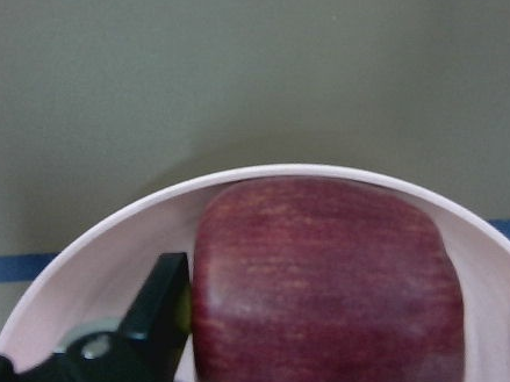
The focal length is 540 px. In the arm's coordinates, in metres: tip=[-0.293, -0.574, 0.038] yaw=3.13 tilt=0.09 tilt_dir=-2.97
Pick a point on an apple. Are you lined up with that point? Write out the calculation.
Apple: at (325, 301)
Spot straight below the gripper: (351, 268)
Error right in the picture ~ -0.011 m
Error up in the picture ~ 0.007 m, after correcting for the viewing angle (in raw pixels, the point is below the landing spot)
Picture right, in the arm's axes = (cos(yaw), sin(yaw)) = (cos(3.13), sin(3.13)) = (-1.000, 0.012)
Picture up, in the arm's axes = (-sin(yaw), cos(yaw)) = (-0.012, -1.000)
Move = error right * picture right + error up * picture up = -0.011 * (-1.000, 0.012) + 0.007 * (-0.012, -1.000) = (0.011, -0.007) m
Goal = tip + move = (-0.293, -0.574) + (0.011, -0.007) = (-0.282, -0.581) m
Distance to move = sqrt(0.011**2 + (-0.007)**2) = 0.013 m
Lined up (within 0.02 m)? 0.013 < 0.02, so yes
